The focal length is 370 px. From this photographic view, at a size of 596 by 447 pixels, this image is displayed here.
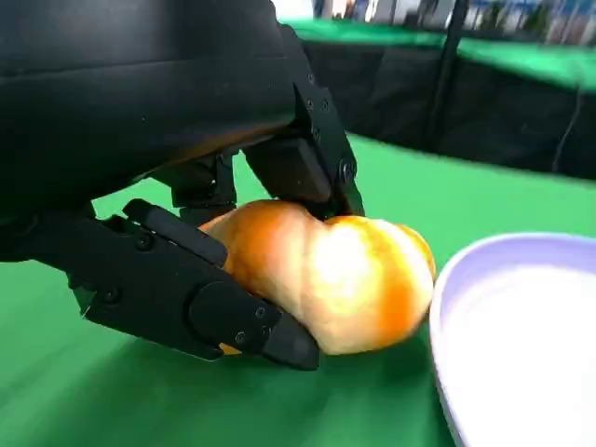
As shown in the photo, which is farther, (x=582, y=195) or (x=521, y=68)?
(x=521, y=68)

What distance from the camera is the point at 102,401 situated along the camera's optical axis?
0.13 m

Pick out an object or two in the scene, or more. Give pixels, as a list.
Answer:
- bread [336, 276]

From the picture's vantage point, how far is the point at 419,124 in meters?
0.68

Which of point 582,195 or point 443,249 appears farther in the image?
point 582,195

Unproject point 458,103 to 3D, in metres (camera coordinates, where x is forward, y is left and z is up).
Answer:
(0.655, -0.279, 0.219)

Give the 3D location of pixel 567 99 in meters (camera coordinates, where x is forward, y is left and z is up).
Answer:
(0.632, -0.461, 0.221)

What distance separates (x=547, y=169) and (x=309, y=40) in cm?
50.4

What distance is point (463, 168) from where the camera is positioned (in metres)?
0.38

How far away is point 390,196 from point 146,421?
0.771 ft

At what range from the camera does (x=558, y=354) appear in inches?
6.13

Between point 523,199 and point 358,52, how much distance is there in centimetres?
43.6

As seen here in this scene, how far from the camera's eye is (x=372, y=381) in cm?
14.3

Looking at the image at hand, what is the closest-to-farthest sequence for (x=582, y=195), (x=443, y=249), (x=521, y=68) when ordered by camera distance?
(x=443, y=249), (x=582, y=195), (x=521, y=68)

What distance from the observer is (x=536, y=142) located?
2.200 ft

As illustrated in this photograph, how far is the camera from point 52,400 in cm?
12.8

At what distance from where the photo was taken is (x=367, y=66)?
2.109 ft

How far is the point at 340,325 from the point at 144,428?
7.4 centimetres
